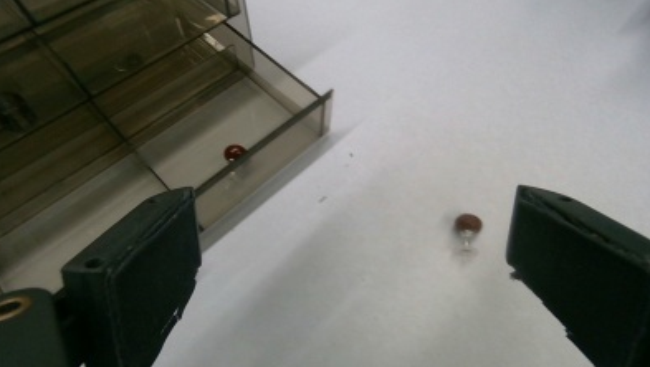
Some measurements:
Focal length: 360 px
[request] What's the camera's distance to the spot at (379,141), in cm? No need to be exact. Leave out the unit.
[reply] 18
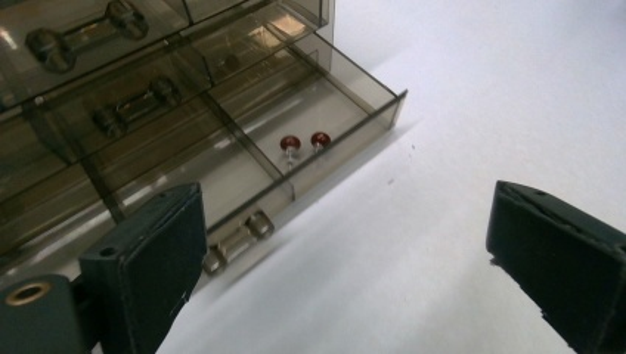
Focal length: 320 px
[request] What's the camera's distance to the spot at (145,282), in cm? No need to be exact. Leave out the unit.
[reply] 6
